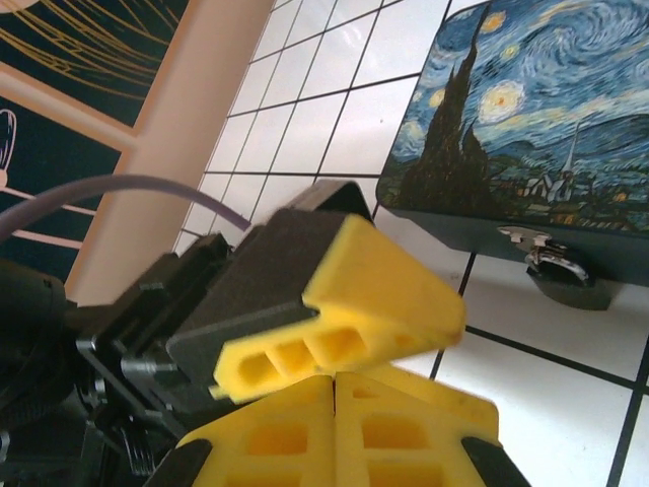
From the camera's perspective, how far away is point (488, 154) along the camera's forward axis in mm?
185

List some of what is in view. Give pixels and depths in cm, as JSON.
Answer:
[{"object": "tin", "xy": [518, 112], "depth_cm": 18.1}, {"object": "small metal latch", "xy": [548, 254], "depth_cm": 17.8}]

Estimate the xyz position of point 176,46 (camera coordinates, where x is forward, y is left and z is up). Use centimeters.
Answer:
(66.6, 24.7, 33.8)

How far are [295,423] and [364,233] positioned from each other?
0.168ft

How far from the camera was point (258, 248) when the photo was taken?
11.5cm

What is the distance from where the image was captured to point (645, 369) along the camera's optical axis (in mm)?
180

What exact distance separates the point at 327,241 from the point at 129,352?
0.062 meters

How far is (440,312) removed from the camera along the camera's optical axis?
9.7 cm

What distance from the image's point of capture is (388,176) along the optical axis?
0.227 metres

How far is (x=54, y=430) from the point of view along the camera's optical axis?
0.618ft

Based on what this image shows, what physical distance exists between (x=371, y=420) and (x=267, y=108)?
21.61 inches

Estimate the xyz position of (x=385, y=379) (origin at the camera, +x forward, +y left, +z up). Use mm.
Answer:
(99, -15, -33)

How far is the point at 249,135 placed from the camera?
1.882 ft

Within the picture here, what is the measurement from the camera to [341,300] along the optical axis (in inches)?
3.43

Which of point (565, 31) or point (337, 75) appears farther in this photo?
point (337, 75)

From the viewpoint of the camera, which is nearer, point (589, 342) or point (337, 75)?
point (589, 342)

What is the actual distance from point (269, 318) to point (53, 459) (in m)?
0.173

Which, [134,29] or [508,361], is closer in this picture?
[508,361]
